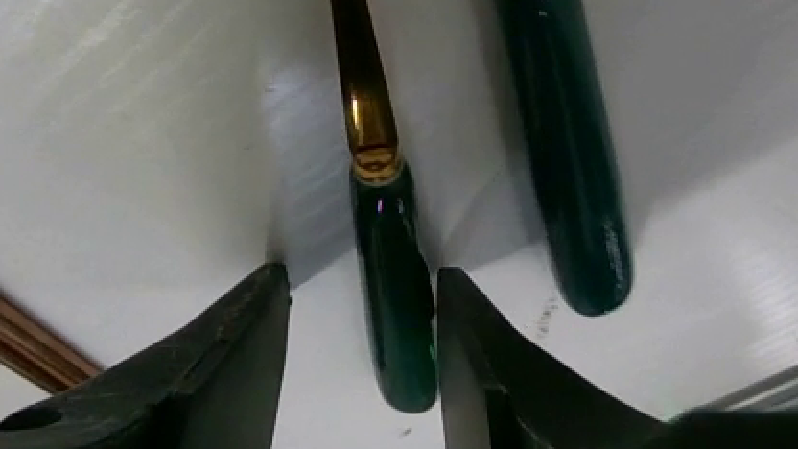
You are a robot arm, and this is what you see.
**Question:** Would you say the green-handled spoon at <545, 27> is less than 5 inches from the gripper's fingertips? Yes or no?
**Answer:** Yes.

